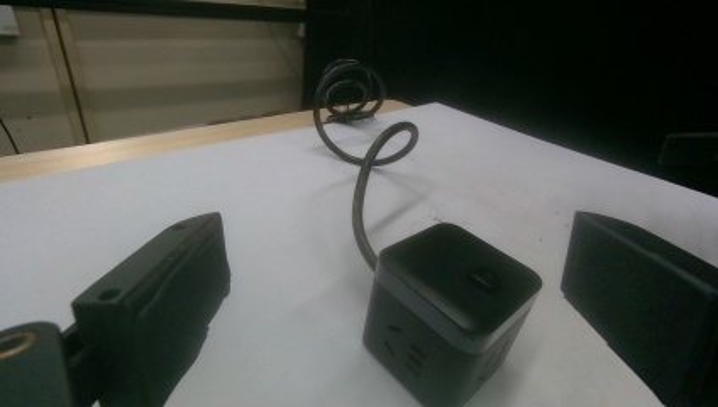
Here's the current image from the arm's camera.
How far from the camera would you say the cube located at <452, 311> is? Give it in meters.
Around 0.143 meters.

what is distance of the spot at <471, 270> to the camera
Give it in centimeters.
I'd say 16.6 centimeters.

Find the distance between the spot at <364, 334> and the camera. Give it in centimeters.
About 18.8 centimeters from the camera.

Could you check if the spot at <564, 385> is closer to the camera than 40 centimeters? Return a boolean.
true

